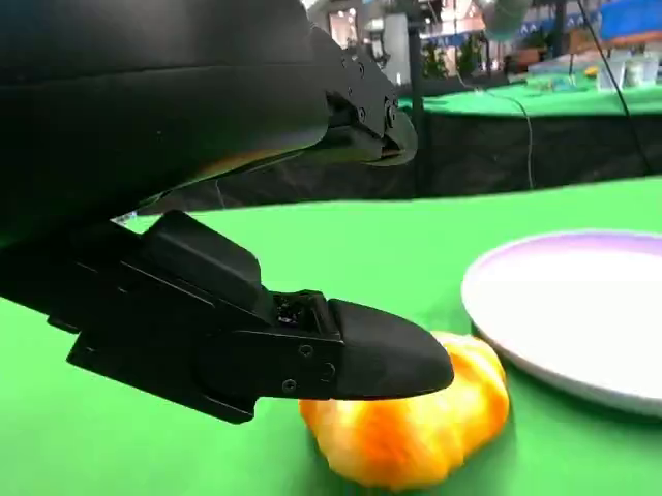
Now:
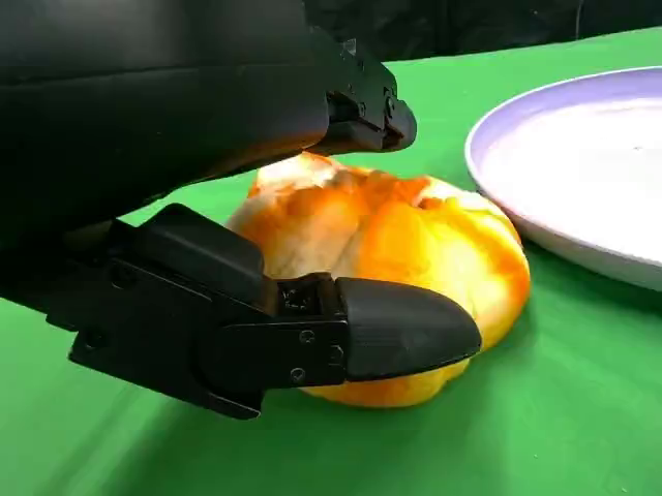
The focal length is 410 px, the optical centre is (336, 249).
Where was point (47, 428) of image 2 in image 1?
out of view
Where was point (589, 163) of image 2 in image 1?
[553, 303]
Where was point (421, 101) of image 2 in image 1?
[417, 241]
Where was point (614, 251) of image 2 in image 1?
[576, 377]
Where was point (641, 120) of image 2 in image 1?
[586, 269]
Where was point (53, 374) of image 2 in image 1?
[164, 477]
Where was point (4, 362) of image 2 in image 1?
[117, 467]
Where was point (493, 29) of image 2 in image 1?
[463, 168]
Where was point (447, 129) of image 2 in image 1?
[443, 268]
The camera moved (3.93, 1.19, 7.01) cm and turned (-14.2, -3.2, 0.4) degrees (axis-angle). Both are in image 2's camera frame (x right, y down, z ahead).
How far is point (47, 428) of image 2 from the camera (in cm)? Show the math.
Same point in image 1: out of view, so can't triangulate
Estimated depth: about 14.0 cm
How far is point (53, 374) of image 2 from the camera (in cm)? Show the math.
Same point in image 1: (164, 477)
Lens distortion: small
With the camera's turn undone = (164, 477) rotated by (14.2, 3.2, -0.4) degrees = (206, 356)
Shift in x = 206 - 53 = 153 px
Pixels from centre = 206 - 336 = -130 px
Depth = (focal length * move right - pixels from centre * move ahead) / shift = (410 * 3.93 - (-130) * 7.01) / 153 = (1611.3 - (-911.3)) / 153 = 2522.6 / 153 = 16.5 cm
